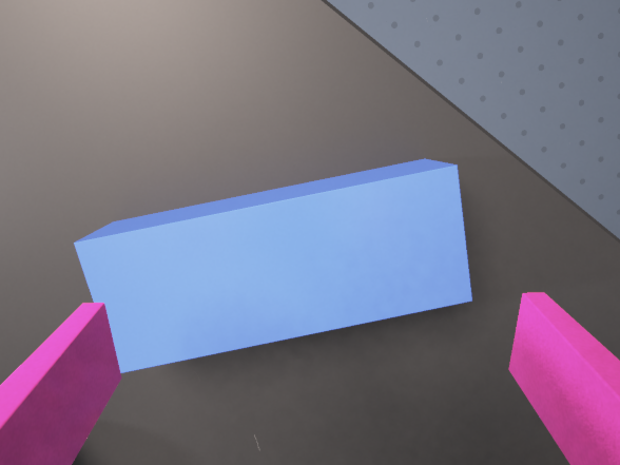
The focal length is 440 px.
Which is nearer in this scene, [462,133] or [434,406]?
[462,133]

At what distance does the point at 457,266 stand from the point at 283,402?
0.380ft

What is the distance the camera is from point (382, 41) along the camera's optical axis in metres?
0.774

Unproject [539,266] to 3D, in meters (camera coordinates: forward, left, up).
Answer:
(0.218, -0.113, -0.017)

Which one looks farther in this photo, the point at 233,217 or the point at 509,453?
the point at 509,453

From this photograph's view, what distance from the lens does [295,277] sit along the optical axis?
0.557 feet

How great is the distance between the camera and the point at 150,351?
0.568 feet

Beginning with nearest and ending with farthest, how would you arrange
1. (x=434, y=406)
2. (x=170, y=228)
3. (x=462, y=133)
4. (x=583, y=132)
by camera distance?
(x=170, y=228) < (x=462, y=133) < (x=434, y=406) < (x=583, y=132)

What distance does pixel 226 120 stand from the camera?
0.635 feet

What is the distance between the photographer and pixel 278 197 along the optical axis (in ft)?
0.564

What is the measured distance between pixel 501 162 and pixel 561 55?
75.0cm

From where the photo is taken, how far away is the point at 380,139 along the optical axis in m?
0.199

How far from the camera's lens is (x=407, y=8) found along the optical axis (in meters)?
0.764

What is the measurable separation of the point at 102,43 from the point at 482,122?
29.88 inches

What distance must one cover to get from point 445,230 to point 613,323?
5.05 inches

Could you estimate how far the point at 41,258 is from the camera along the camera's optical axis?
20.2 cm

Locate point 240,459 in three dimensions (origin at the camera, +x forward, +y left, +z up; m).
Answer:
(0.232, 0.037, -0.120)
